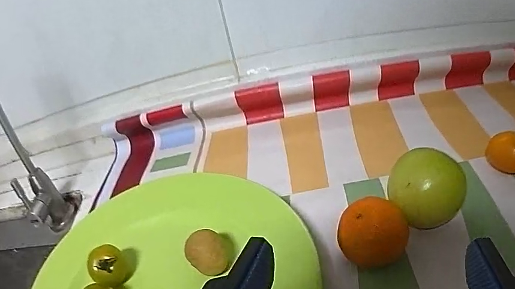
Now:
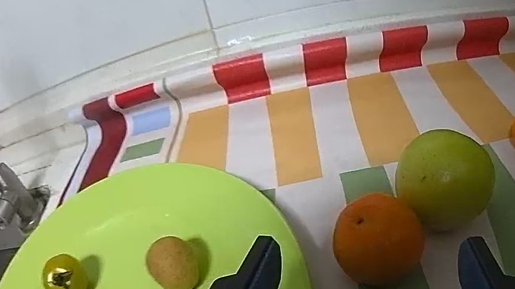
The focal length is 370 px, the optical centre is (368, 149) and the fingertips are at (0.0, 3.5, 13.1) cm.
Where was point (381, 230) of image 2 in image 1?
[375, 224]
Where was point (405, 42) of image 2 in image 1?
[400, 74]
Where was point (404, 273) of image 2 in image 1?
[393, 258]
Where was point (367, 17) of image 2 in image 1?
[368, 52]
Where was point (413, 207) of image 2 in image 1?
[400, 207]
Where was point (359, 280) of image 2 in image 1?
[357, 263]
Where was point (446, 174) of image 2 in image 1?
[426, 182]
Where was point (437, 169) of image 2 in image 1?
[419, 178]
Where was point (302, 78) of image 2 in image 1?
[312, 104]
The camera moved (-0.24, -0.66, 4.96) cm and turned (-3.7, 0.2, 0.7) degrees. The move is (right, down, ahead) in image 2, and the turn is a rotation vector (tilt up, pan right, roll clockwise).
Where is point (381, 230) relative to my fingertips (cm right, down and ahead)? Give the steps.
Same point in image 1: (375, 224)
Lens distortion: small
With the camera's turn undone = (375, 224) rotated by (3.7, -0.2, -0.7) degrees = (374, 199)
Disparity in y = 199 - 230 = -31 px
Pixels from centre = 199 - 149 = 50 px
Depth = (focal length × move down - pixels from centre × move ahead) / disparity = (370 × (-0.66) - 50 × 4.96) / (-31) = (-244.2 - 248) / (-31) = -492.2 / (-31) = 15.9 cm
Right of the camera = (x - centre x) × depth / focal length = (381 - 368) × 15.9 / 370 = 0.6 cm
Down from the camera = (y - centre y) × depth / focal length = (230 - 149) × 15.9 / 370 = 3.5 cm
Offset = (right, down, depth) - fingertips = (0.6, 3.5, 15.9) - (0.0, 3.5, 13.1) = (0.6, 0.0, 2.8) cm
Would the fingertips close on that exact spot? no
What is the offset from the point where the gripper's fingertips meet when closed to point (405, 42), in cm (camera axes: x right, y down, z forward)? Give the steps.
Same point in image 1: (400, 74)
Lens distortion: small
With the camera's turn undone = (400, 74) rotated by (3.7, -0.2, -0.7) degrees = (398, 48)
Disparity in x = 398 - 405 = -7 px, too small to triangulate
Depth ≈ 29.4 cm
Right of the camera ≈ 3.0 cm
Down from the camera ≈ -8.8 cm
Offset = (right, down, depth) - fingertips = (3.0, -8.8, 29.4) - (0.0, 3.5, 13.1) = (3.0, -12.3, 16.3) cm
Would the fingertips close on that exact spot? no
